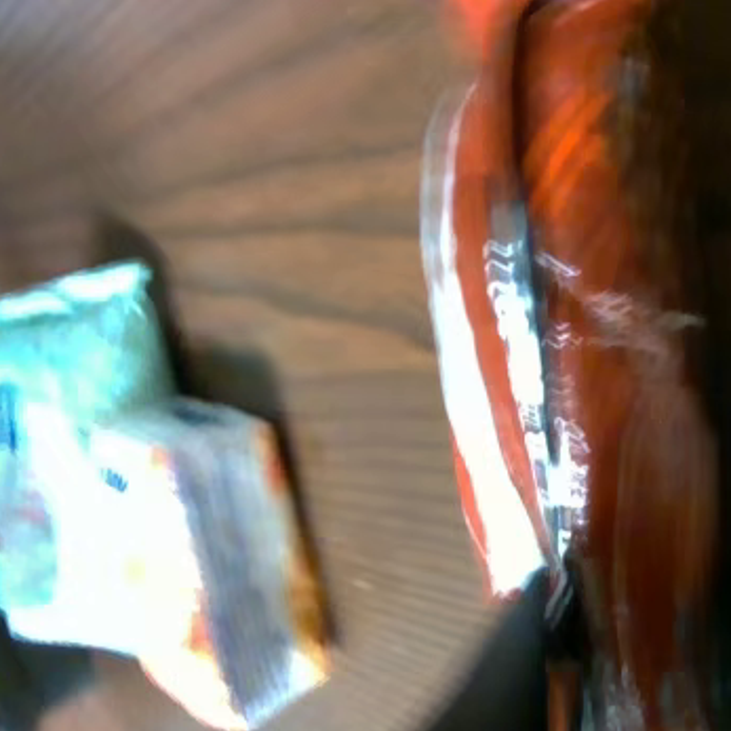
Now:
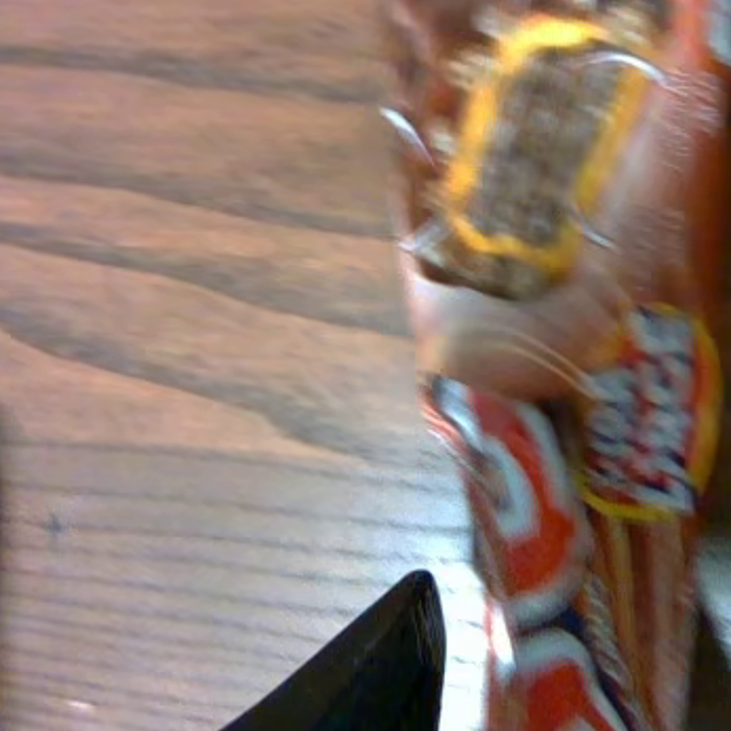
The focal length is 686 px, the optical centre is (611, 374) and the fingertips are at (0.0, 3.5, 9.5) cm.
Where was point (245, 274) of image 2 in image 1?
[363, 214]
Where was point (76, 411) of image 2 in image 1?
[307, 353]
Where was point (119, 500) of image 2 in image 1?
[345, 420]
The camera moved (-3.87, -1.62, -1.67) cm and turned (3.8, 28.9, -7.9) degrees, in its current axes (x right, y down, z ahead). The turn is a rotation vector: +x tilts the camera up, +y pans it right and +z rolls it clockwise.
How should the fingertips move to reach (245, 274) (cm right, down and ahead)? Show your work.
In image 1: (363, 214)
Lens distortion: small
Corrected for the turn = (363, 214) rotated by (-3.8, -28.9, 7.9) degrees = (-121, 133)
Shift in x = -121 - 245 = -366 px
Pixels from centre = -121 - 611 = -732 px
Depth = (focal length · move right - pixels from centre · move ahead) / shift = (686 · (-3.87) - (-732) · (-1.67)) / (-366) = (-2654.82 - 1222.44) / (-366) = -3877.26 / (-366) = 10.6 cm
Right of the camera = (x - centre x) · depth / focal length = (245 - 611) · 10.6 / 686 = -5.7 cm
Down from the camera = (y - centre y) · depth / focal length = (274 - 374) · 10.6 / 686 = -1.5 cm
From the fingertips = (right, down, depth) - fingertips = (-5.7, -1.5, 10.6) - (0.0, 3.5, 9.5) = (-5.7, -5.0, 1.1) cm
Between the fingers? no
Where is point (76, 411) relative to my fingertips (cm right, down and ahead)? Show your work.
In image 1: (307, 353)
Lens distortion: small
Corrected for the turn = (307, 353) rotated by (-3.8, -28.9, 7.9) degrees = (-282, 305)
Shift in x = -282 - 76 = -358 px
Pixels from centre = -282 - 611 = -893 px
Depth = (focal length · move right - pixels from centre · move ahead) / shift = (686 · (-3.87) - (-893) · (-1.67)) / (-358) = (-2654.82 - 1491.31) / (-358) = -4146.13 / (-358) = 11.6 cm
Right of the camera ≈ -9.2 cm
Down from the camera ≈ 0.6 cm
From the fingertips = (right, down, depth) - fingertips = (-9.2, 0.6, 11.6) - (0.0, 3.5, 9.5) = (-9.2, -2.9, 2.1) cm
Between the fingers? no
